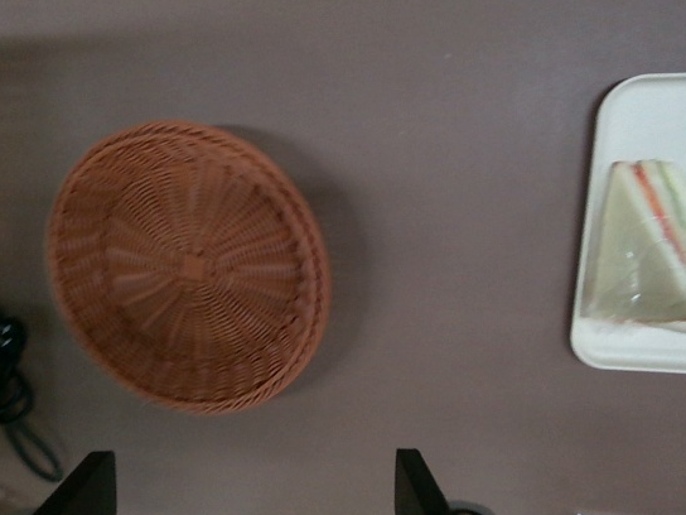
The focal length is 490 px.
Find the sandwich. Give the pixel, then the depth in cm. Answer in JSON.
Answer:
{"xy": [661, 249], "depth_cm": 44.4}

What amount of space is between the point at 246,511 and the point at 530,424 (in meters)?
0.351

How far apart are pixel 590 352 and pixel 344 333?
24.0 centimetres

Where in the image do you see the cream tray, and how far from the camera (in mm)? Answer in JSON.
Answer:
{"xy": [655, 118], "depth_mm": 425}

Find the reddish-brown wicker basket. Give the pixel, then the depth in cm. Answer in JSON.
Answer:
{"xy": [188, 261], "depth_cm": 49.8}

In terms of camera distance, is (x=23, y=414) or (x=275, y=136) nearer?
(x=275, y=136)

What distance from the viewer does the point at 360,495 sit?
561 mm

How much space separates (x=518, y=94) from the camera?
1.428 feet

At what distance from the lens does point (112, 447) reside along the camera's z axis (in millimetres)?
596

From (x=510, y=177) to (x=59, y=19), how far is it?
46.4 cm

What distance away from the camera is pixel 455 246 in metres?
0.476

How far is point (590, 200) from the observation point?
0.444m

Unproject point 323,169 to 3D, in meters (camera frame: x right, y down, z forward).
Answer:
(-0.019, -0.085, 0.474)

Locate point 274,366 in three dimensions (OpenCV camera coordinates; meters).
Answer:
(-0.069, 0.109, 0.485)

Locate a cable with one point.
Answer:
(5, 393)

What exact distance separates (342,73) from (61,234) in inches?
12.48

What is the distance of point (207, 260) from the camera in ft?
1.624

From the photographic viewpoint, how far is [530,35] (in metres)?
0.423

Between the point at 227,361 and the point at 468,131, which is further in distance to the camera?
the point at 227,361

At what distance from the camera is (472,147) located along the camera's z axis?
0.451 m

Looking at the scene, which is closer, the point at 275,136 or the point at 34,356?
the point at 275,136
